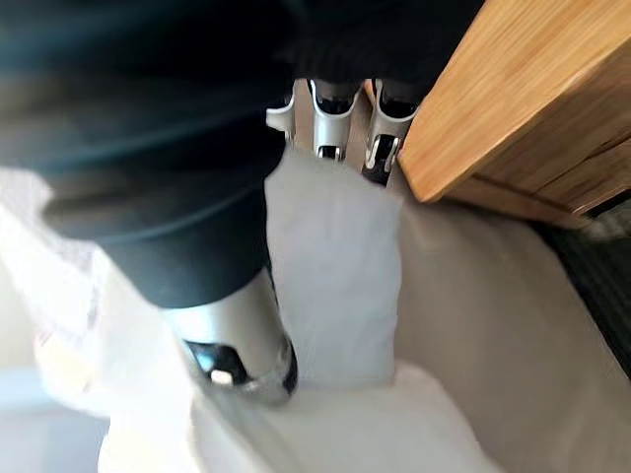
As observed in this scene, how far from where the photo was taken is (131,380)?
0.107m

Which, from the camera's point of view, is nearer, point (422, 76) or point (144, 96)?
point (144, 96)

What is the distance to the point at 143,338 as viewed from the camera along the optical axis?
105 mm

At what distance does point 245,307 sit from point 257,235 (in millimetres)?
18

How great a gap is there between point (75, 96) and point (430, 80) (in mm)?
100

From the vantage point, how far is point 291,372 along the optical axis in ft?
0.283

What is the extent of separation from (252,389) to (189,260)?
1.67 inches

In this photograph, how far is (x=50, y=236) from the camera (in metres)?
0.108

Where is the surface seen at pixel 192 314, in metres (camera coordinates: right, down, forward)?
(-0.027, 0.015, 0.069)

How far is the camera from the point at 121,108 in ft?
0.139

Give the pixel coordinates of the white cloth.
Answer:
(335,277)

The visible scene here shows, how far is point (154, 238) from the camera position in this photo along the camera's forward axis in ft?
0.186

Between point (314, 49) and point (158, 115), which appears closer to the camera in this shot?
point (158, 115)

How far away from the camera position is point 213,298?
0.067 m

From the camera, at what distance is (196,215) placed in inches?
2.13

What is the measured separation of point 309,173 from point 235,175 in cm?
6.8

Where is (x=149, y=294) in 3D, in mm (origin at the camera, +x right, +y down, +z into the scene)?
(-35, 10, 67)

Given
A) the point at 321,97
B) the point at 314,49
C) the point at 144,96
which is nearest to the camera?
the point at 144,96
